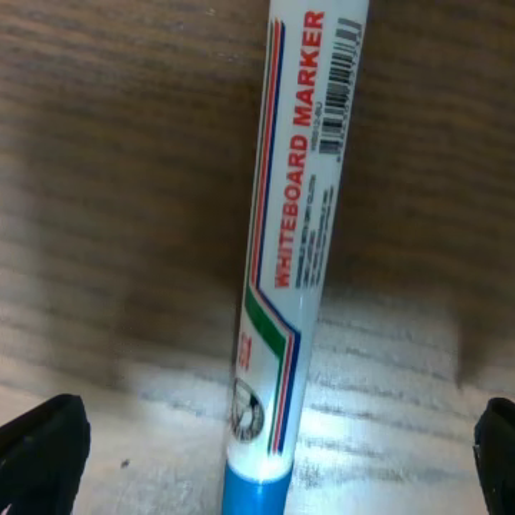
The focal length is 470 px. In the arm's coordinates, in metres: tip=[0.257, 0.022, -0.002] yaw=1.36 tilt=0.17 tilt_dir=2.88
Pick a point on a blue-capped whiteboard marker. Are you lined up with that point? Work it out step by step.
Blue-capped whiteboard marker: at (314, 26)
Where the gripper would land: (273, 422)
Offset right in the image ≈ 0.006 m
Offset up in the image ≈ 0.073 m
Image right, in the arm's axes = (cos(yaw), sin(yaw)) = (cos(1.36), sin(1.36)) = (0.209, 0.978)
Image up, in the arm's axes = (-sin(yaw), cos(yaw)) = (-0.978, 0.209)
Move = offset right * image right + offset up * image up = 0.006 * (0.209, 0.978) + 0.073 * (-0.978, 0.209) = (-0.070, 0.021) m
Target = tip + move = (0.257, 0.022) + (-0.070, 0.021) = (0.187, 0.043) m
Length of the move = sqrt((-0.070)^2 + 0.021^2) = 0.073 m
Lined up (within 0.02 m)? 0.073 >= 0.02, so no
